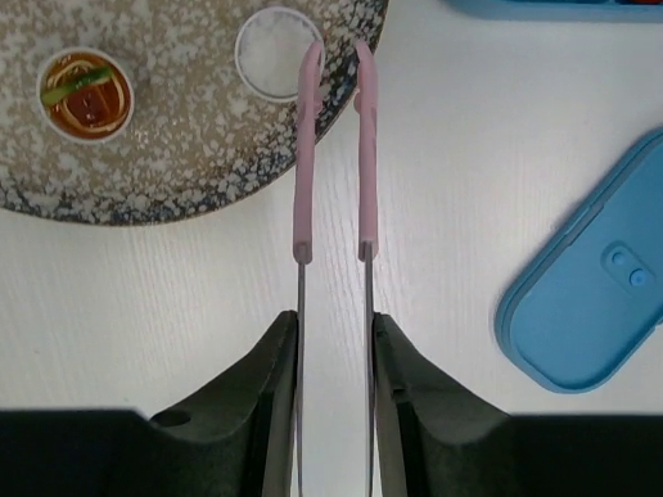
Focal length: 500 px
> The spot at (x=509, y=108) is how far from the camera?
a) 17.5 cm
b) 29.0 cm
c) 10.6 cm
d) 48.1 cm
b) 29.0 cm
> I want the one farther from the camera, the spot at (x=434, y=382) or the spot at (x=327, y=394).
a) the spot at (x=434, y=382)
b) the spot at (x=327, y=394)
b) the spot at (x=327, y=394)
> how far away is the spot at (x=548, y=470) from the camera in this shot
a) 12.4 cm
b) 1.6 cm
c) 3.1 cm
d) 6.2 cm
c) 3.1 cm
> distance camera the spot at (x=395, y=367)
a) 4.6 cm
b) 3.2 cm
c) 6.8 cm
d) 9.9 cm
d) 9.9 cm
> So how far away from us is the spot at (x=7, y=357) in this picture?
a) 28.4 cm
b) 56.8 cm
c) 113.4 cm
a) 28.4 cm
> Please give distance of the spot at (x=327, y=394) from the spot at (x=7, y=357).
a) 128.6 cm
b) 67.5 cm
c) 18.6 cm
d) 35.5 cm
c) 18.6 cm
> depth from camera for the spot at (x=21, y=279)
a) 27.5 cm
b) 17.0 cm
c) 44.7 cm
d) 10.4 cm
a) 27.5 cm
